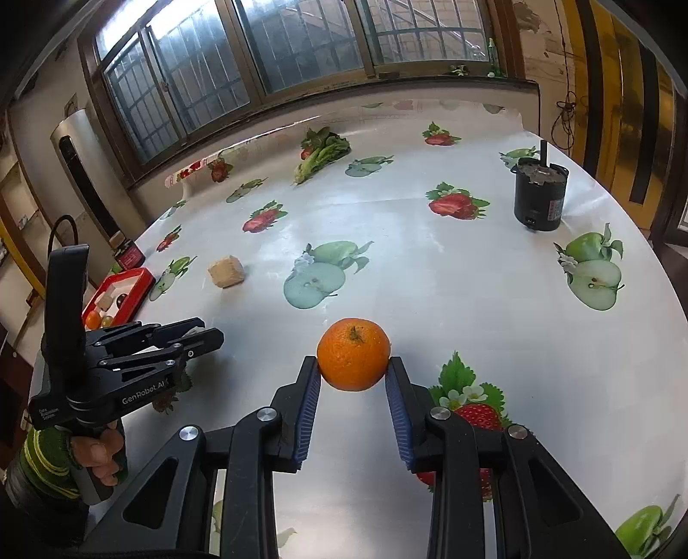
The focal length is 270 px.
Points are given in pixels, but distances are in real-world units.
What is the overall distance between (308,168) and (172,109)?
1640 mm

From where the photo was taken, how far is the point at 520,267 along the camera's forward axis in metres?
0.199

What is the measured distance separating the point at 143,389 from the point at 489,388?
8.37 inches

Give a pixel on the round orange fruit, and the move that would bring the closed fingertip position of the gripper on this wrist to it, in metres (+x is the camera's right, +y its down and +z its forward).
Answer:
[353,360], offset (0.000, -0.010, -0.022)

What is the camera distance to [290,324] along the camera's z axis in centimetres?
21.9

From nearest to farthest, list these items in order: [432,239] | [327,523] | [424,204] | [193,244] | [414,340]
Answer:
[327,523]
[414,340]
[432,239]
[424,204]
[193,244]

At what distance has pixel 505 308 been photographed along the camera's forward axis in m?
0.177

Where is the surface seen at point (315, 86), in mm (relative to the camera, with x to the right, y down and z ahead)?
(-182, -1074, 1032)

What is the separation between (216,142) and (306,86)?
0.618 m

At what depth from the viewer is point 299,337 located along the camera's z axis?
0.207 m

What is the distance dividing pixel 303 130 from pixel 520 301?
54.5 cm

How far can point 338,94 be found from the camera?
985 mm

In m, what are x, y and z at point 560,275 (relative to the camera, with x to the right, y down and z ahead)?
(0.185, -0.018, 0.180)

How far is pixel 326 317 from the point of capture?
0.703ft

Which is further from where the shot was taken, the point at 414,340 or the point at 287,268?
the point at 287,268

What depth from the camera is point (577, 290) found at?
0.164m

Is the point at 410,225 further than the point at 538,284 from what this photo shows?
Yes

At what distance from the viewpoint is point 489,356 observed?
157mm
